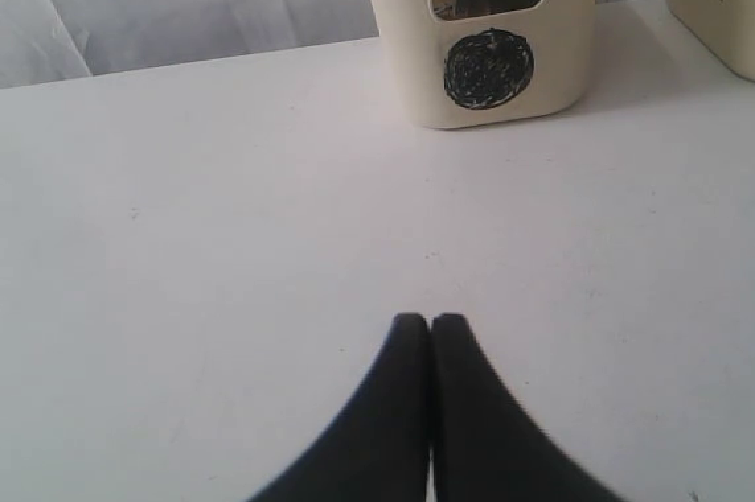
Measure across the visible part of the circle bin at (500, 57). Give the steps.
Real size ≈ 15.8 cm
Edges: (376, 13), (594, 13)
Apparent size = 594 − 376 = 218 px
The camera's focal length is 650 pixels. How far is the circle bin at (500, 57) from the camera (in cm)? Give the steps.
Depth = focal length × real size ÷ apparent size = 650 × 15.8 ÷ 218 = 47.1 cm
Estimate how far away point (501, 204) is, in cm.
42.8
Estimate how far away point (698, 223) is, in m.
0.384
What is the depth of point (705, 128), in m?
0.466
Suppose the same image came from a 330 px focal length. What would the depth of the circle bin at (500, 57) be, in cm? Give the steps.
Depth = focal length × real size ÷ apparent size = 330 × 15.8 ÷ 218 = 23.9 cm
